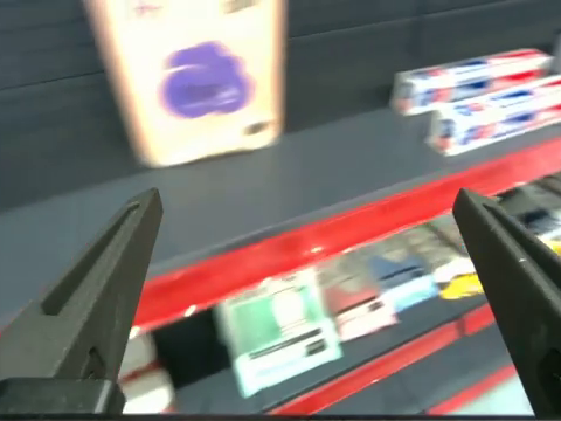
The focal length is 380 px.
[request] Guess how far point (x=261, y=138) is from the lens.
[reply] 43.6 centimetres
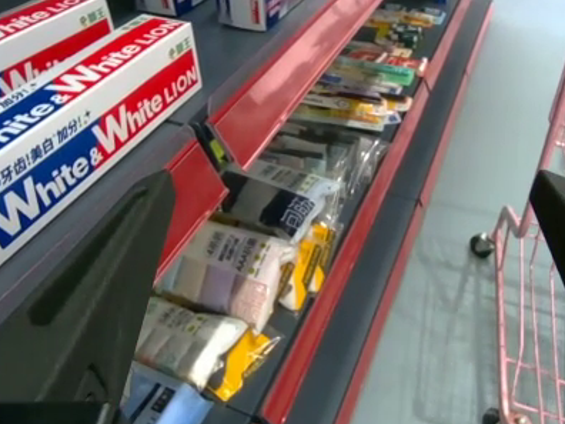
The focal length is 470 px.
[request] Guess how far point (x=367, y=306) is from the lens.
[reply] 110.8 centimetres
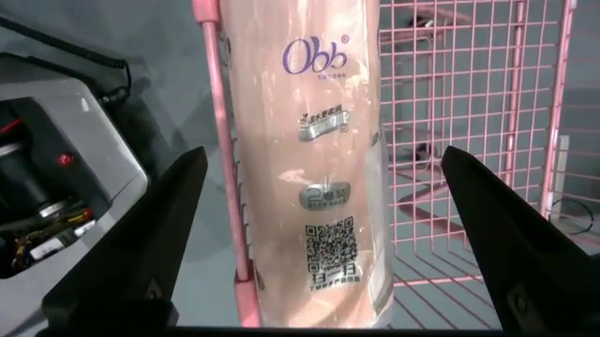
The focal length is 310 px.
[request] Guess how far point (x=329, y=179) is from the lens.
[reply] 15.8 centimetres
